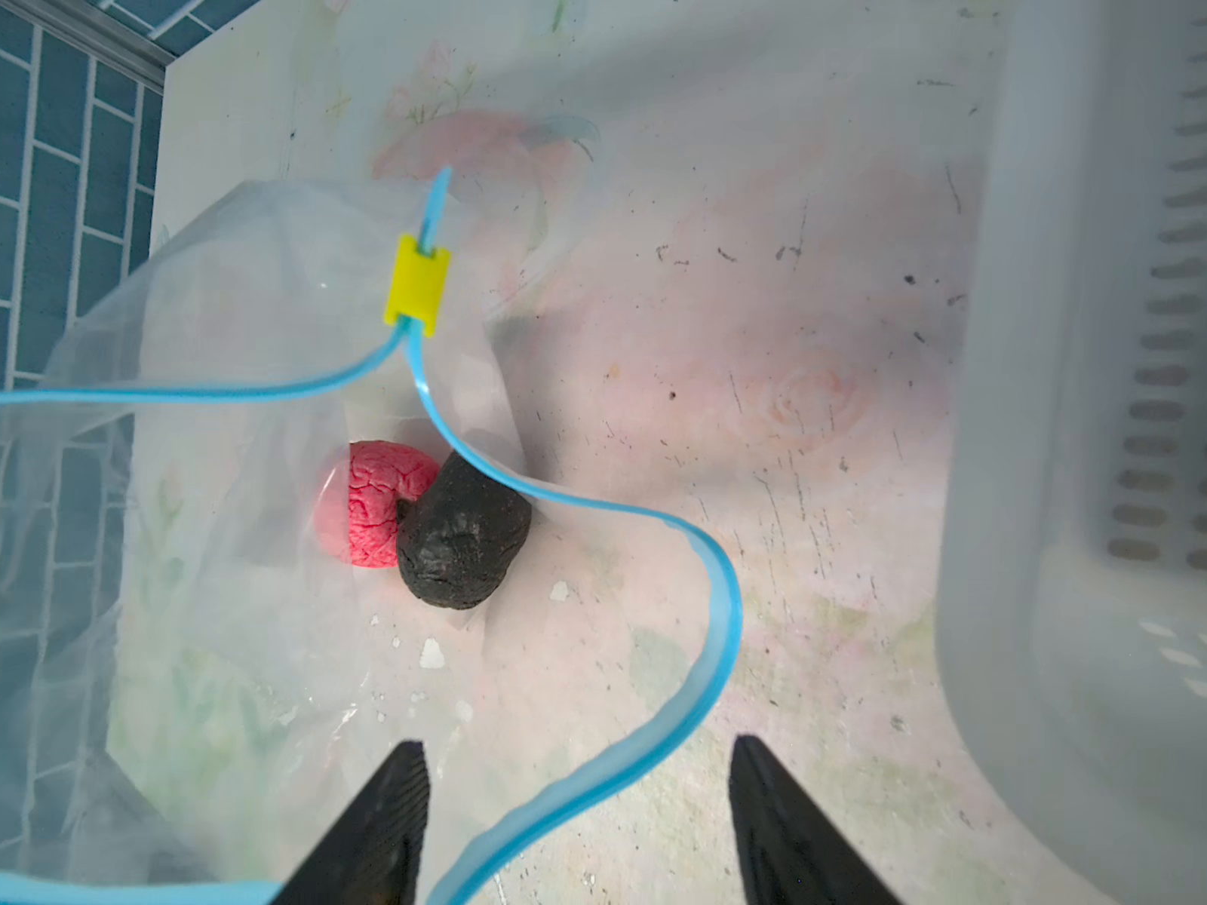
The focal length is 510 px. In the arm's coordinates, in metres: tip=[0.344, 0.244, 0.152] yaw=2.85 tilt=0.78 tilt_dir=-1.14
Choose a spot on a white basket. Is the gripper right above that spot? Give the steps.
White basket: at (1108, 633)
Where the gripper would land: (749, 632)
Error right in the image ≈ 0.106 m
Error up in the image ≈ 0.010 m
Image right, in the arm's axes = (cos(yaw), sin(yaw)) = (cos(2.85), sin(2.85)) = (-0.958, 0.287)
Image up, in the arm's axes = (-sin(yaw), cos(yaw)) = (-0.287, -0.958)
Move = error right × image right + error up × image up = 0.106 × (-0.958, 0.287) + 0.010 × (-0.287, -0.958) = (-0.104, 0.021) m
Target = tip + move = (0.344, 0.244) + (-0.104, 0.021) = (0.240, 0.265) m
Length of the move = √((-0.104)² + 0.021²) = 0.106 m
Lined up (within 0.02 m)? 0.106 ≥ 0.02, so no
